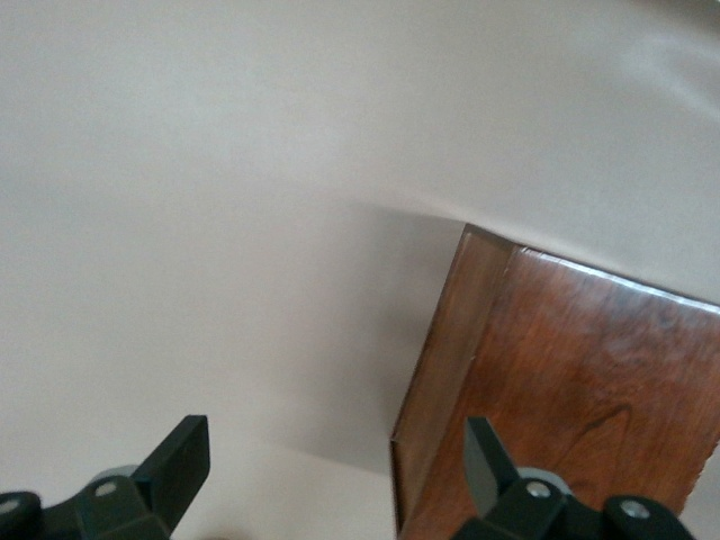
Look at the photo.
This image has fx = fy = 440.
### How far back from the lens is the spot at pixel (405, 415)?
612 millimeters

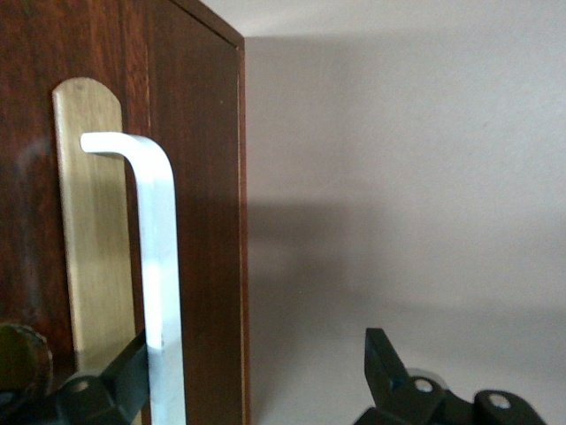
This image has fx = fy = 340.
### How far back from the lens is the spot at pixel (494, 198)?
219 millimeters

